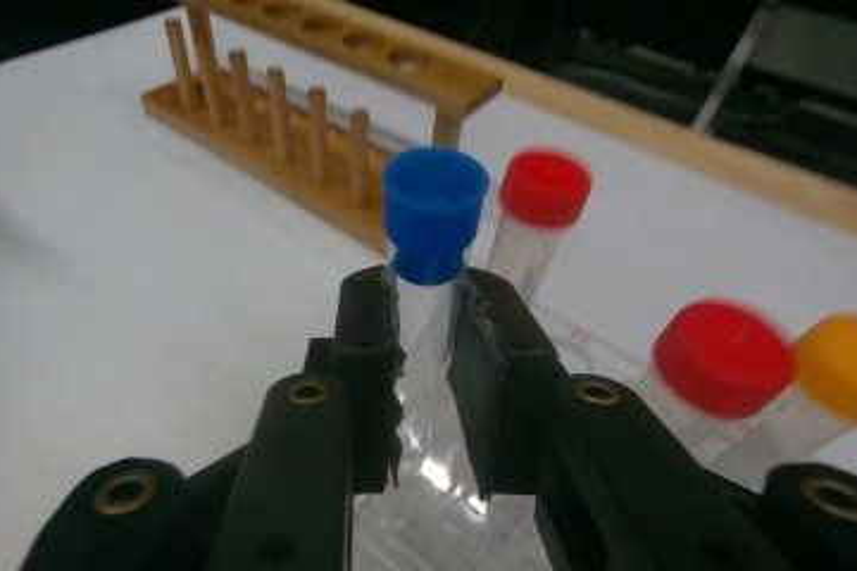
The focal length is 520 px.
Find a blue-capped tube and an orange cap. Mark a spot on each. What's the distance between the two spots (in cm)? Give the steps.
Blue-capped tube: pixel (432, 239), depth ≈ 6.5 cm
Orange cap: pixel (839, 362), depth ≈ 10.0 cm
Gap in the image plane ≈ 8.6 cm
Depth gap = 10.0 - 6.5 = 3.5 cm
Total distance = sqrt(gap in the image plane^2 + depth gap^2) = sqrt(8.6^2 + 3.5^2) = 9.3 cm
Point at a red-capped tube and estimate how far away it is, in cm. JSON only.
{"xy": [539, 215], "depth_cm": 12.5}
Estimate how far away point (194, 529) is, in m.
0.06
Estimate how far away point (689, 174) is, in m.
0.35
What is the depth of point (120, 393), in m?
0.22
